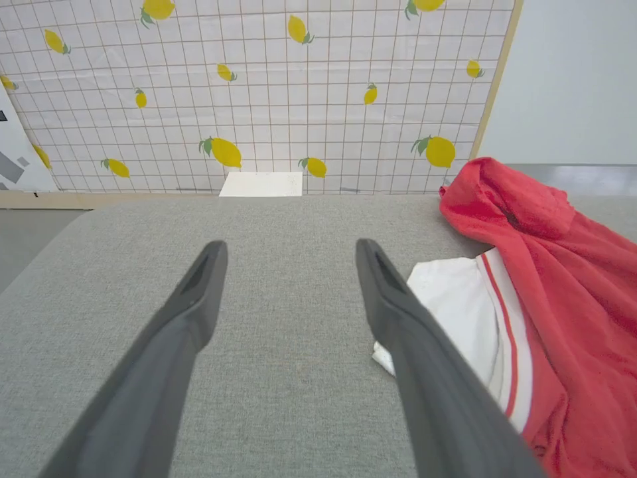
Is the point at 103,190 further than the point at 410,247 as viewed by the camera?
Yes

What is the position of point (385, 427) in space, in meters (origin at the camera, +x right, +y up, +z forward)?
(0.041, -0.116, 0.208)

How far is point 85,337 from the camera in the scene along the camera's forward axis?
0.247 meters

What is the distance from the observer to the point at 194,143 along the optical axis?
2.839 ft

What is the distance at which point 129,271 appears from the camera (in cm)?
30.8

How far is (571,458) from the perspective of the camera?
0.624 ft

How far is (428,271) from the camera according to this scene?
308 millimetres

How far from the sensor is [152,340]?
65mm

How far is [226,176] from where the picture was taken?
93.6cm

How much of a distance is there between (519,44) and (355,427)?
1.092 m

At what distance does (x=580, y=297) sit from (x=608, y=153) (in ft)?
3.900

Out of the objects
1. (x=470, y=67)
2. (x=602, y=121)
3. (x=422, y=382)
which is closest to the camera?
(x=422, y=382)

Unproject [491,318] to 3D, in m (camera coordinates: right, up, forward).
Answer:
(0.134, -0.061, 0.271)

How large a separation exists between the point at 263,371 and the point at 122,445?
19.0 centimetres

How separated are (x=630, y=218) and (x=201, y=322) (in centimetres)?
51.3

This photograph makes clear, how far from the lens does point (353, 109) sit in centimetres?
83.0

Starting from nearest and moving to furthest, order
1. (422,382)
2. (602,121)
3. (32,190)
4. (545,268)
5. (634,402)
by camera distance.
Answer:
1. (422,382)
2. (634,402)
3. (545,268)
4. (32,190)
5. (602,121)

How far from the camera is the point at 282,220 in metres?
0.378

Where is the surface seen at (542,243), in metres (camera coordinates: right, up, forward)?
(0.209, -0.003, 0.327)

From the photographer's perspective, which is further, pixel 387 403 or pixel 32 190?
pixel 32 190

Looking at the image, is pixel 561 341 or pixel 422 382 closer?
pixel 422 382

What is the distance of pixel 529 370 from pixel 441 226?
183 millimetres

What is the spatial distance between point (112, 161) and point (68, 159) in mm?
143
